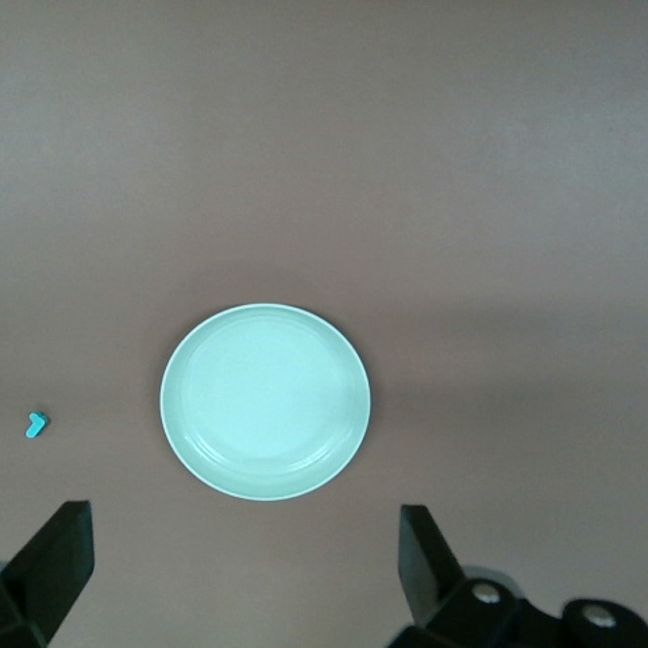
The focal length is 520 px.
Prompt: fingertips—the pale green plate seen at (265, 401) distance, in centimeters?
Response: Estimated at 35.2 cm.

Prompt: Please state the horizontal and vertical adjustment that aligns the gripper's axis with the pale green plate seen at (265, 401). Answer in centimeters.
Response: The gripper should go 0.6 cm left and 5.5 cm down.

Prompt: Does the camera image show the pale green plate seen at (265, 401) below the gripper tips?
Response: No.

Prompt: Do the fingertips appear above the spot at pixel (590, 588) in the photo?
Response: Yes.

